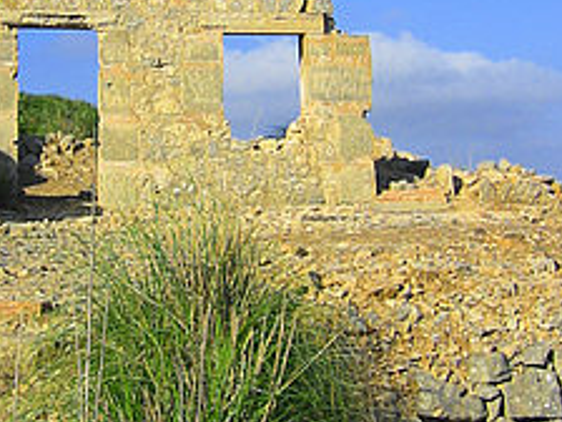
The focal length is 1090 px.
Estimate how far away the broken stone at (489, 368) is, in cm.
552.3
